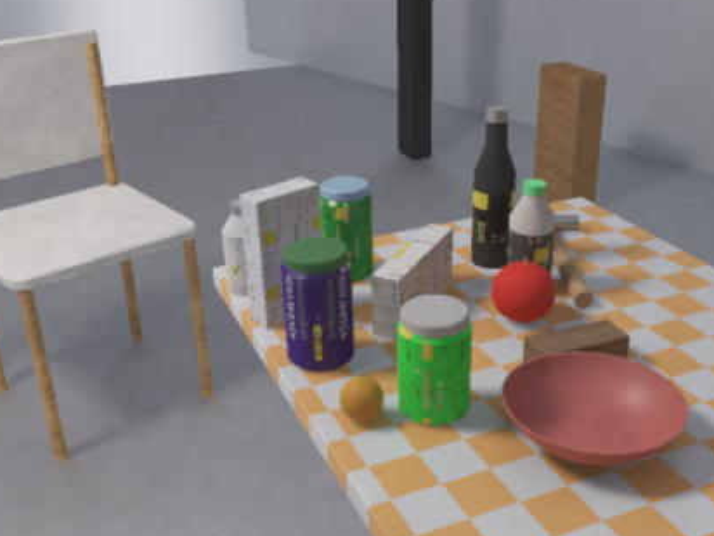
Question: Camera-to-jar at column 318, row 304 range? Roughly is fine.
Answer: Approximately 99cm.

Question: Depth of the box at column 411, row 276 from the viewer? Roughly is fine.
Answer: Roughly 110cm.

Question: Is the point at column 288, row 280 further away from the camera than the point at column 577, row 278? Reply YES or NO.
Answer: NO

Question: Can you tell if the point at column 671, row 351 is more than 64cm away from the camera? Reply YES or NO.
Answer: YES

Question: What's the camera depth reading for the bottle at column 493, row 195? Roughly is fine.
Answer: It's roughly 123cm from the lens.

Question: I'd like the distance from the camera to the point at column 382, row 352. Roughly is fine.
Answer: Looks like 107cm.

